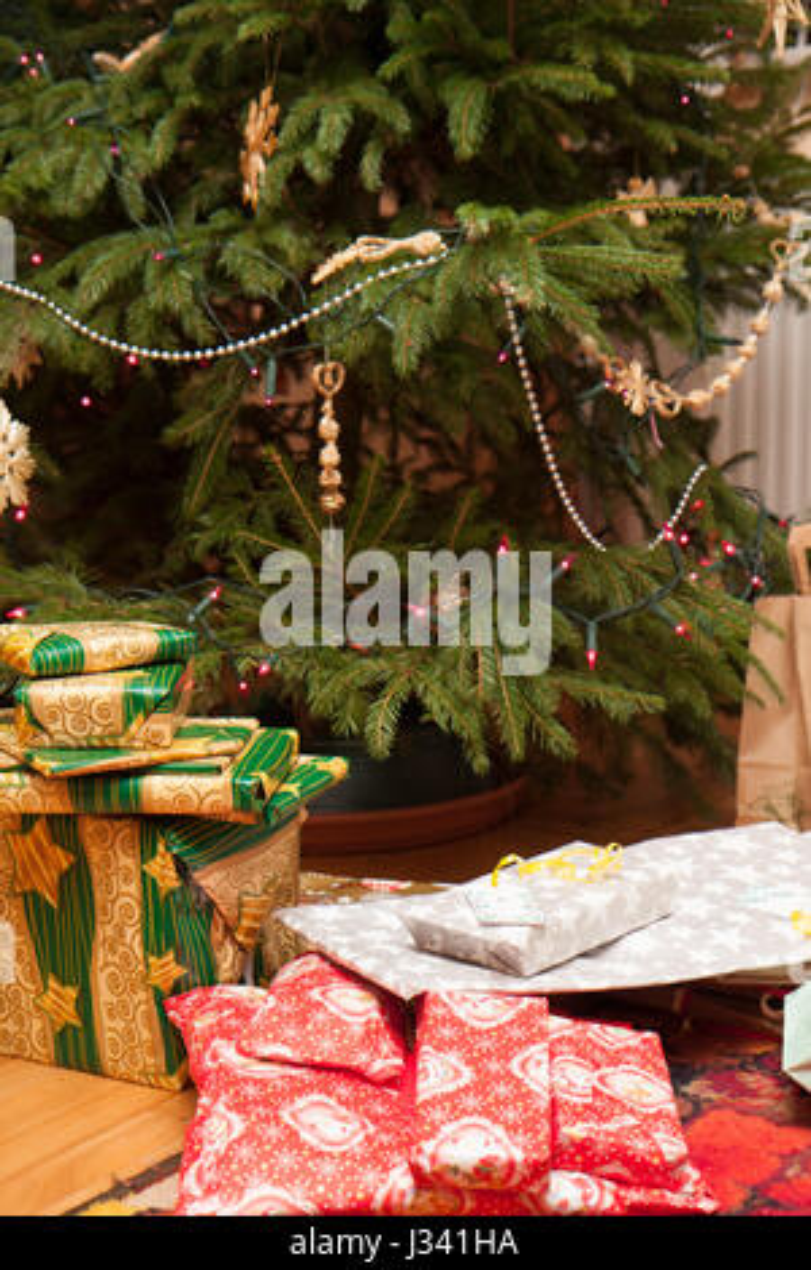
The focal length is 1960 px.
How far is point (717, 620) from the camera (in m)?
1.91
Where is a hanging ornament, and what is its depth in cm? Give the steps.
Location: (331, 436)
Edge pixels: (328, 363), (331, 514)
Size in the image = sqrt((331 - 328)^2 + (514 - 363)^2) = 151 px
Physical size ≈ 14.0 cm
Distance = focal length * physical size / size in the image = 1960 * 14.0 / 151 = 181.7 cm
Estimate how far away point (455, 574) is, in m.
1.92
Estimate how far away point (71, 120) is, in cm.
193.5
